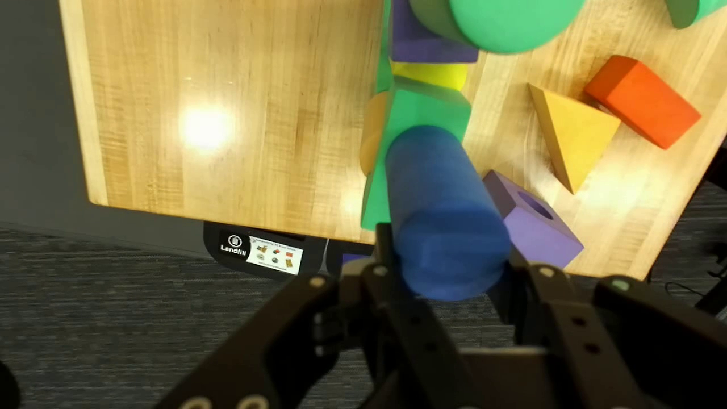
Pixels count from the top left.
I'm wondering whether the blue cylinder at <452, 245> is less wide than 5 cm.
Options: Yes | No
Yes
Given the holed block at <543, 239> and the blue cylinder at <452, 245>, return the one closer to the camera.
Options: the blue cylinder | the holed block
the blue cylinder
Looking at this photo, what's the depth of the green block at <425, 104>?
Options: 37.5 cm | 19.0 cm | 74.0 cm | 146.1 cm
19.0 cm
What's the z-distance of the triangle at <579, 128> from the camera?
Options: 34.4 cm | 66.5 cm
34.4 cm
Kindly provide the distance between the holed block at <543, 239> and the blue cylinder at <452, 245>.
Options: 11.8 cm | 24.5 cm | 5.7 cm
24.5 cm
